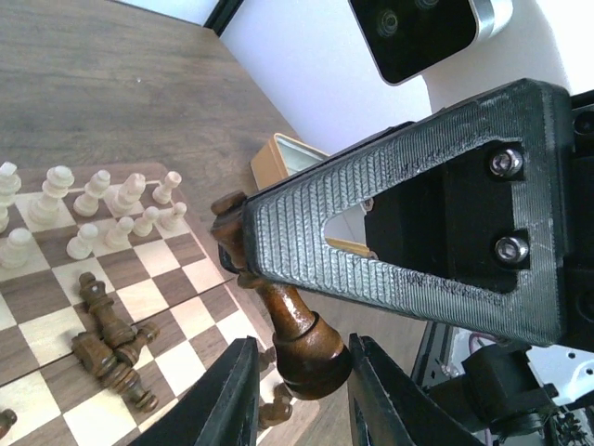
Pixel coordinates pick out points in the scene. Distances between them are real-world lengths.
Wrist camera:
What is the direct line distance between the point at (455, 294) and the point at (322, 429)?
About 12.6 inches
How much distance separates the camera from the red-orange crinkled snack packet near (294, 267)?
No red-orange crinkled snack packet in this image
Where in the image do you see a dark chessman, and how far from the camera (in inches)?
(306, 348), 3.3 inches
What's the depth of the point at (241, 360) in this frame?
About 3.1 inches
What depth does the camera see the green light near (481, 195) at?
Not visible
